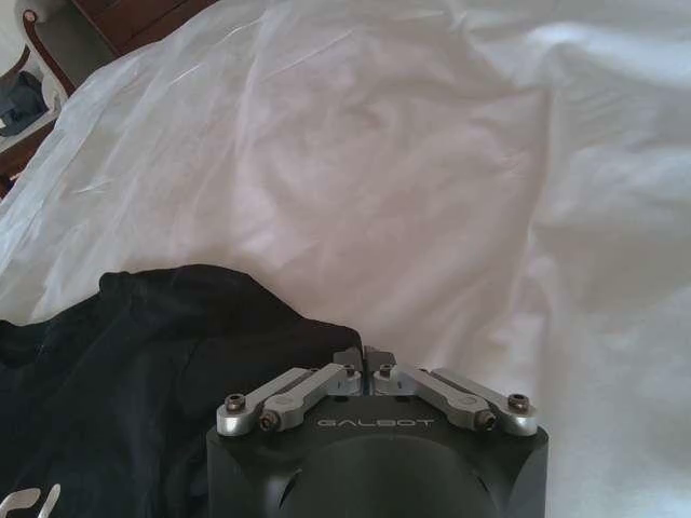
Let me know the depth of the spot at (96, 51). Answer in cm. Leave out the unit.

274.9

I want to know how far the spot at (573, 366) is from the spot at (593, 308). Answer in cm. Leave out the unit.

3.4

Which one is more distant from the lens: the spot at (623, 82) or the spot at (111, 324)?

spot at (111, 324)

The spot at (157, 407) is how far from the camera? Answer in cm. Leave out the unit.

29.3

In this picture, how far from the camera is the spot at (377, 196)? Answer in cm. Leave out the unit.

34.7

